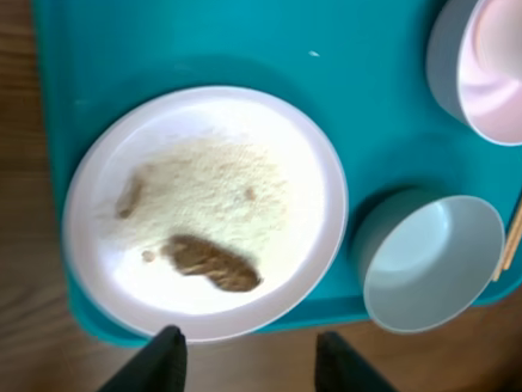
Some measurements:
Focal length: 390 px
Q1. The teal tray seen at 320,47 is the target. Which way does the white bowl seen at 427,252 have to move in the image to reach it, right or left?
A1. left

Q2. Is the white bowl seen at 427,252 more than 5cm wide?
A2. yes

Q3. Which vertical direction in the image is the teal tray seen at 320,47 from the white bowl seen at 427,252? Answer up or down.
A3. up

